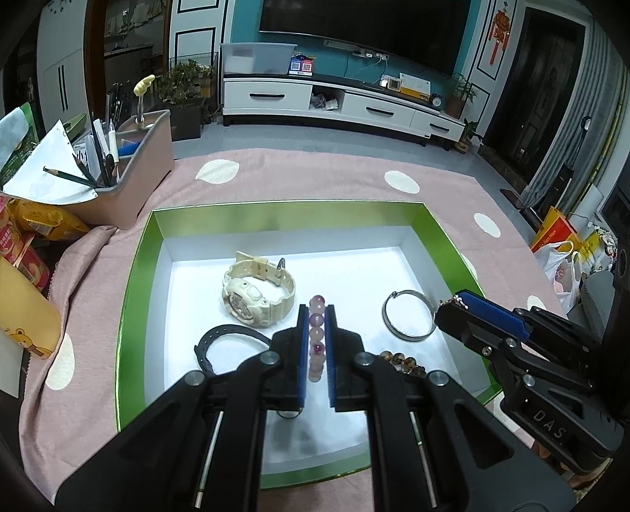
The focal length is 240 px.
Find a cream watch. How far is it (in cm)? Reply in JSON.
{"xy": [243, 299], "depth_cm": 17.5}
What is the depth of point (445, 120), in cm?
165.2
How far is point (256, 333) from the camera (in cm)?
17.8
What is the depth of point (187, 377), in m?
0.064
